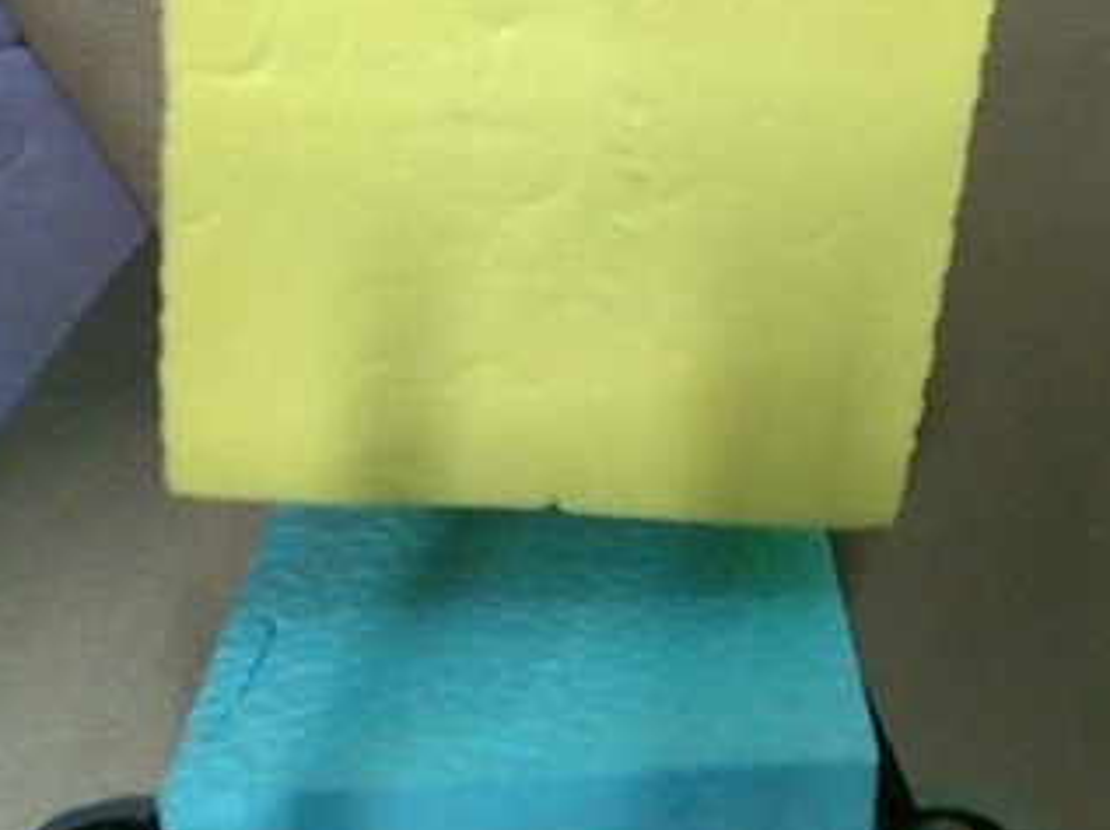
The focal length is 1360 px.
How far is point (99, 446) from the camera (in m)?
0.169
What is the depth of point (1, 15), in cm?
15.2
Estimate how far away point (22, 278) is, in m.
0.128
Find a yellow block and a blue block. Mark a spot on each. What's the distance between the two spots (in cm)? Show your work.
Yellow block: pixel (572, 173), depth ≈ 10.5 cm
Blue block: pixel (537, 768), depth ≈ 10.9 cm
Offset across the image ≈ 4.8 cm
Depth offset = 10.9 - 10.5 = 0.4 cm
Distance = √(offset across the image² + depth offset²) = √(4.8² + 0.4²) = 4.8 cm
